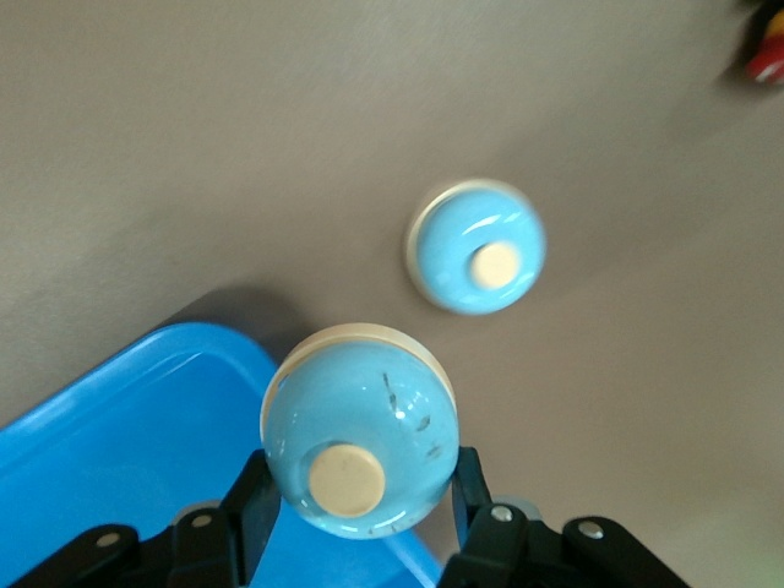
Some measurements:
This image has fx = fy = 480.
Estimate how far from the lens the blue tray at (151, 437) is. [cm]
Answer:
The depth is 25 centimetres.
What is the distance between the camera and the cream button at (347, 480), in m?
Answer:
Roughly 0.12 metres.
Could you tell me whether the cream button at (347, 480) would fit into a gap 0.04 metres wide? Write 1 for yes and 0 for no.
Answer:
1
